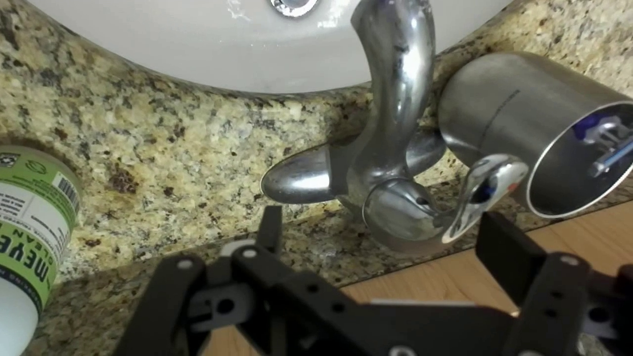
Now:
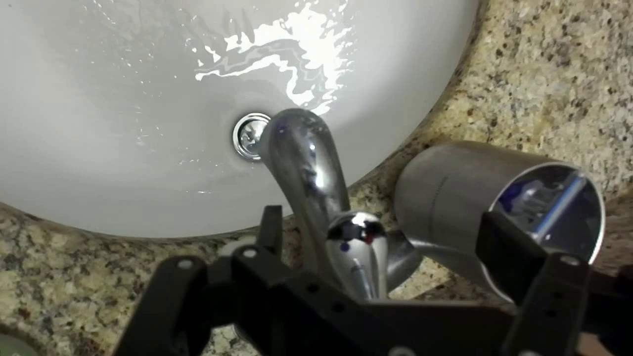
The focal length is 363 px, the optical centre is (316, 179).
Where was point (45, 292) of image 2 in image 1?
[84, 117]
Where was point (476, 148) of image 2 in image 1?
[548, 67]
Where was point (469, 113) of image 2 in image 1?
[540, 23]
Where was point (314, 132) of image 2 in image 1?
[424, 12]
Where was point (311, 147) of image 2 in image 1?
[413, 26]
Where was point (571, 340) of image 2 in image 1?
on the gripper
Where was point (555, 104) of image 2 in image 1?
[618, 33]
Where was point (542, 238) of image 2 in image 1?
[603, 169]
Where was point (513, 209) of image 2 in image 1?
[585, 139]
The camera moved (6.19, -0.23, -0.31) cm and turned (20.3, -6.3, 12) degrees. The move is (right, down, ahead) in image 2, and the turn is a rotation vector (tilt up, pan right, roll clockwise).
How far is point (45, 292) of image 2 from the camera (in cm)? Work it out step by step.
In image 1: (84, 117)
Lens distortion: small
Corrected for the turn = (84, 117) rotated by (-20.3, 6.3, -12) degrees = (138, 290)
Disparity in x = 138 - 45 = 93 px
Pixels from centre = 138 - 316 = -178 px
Depth = (focal length × move right - pixels from centre × move ahead) / disparity = (363 × 6.19 - (-178) × (-0.31)) / 93 = (2246.97 - 55.18) / 93 = 2191.79 / 93 = 23.6 cm
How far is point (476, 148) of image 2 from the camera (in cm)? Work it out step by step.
In image 1: (548, 67)
Lens distortion: small
Corrected for the turn = (548, 67) rotated by (-20.3, 6.3, -12) degrees = (574, 145)
Disparity in x = 574 - 476 = 98 px
Pixels from centre = 574 - 316 = 258 px
Depth = (focal length × move right - pixels from centre × move ahead) / disparity = (363 × 6.19 - 258 × (-0.31)) / 98 = (2246.97 - (-79.98)) / 98 = 2326.95 / 98 = 23.7 cm
